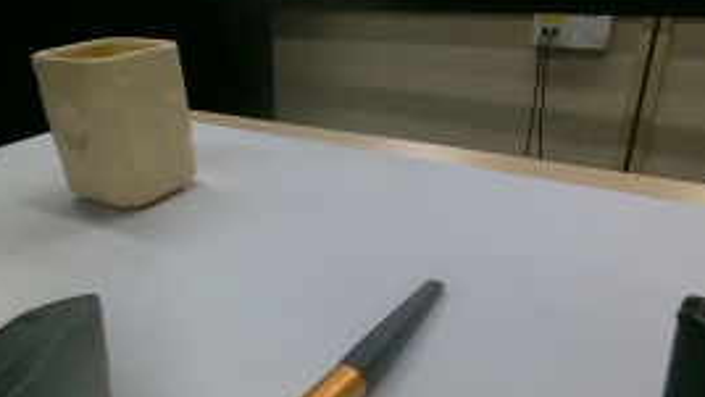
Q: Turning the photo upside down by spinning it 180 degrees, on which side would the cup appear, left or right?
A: right
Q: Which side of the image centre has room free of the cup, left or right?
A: right
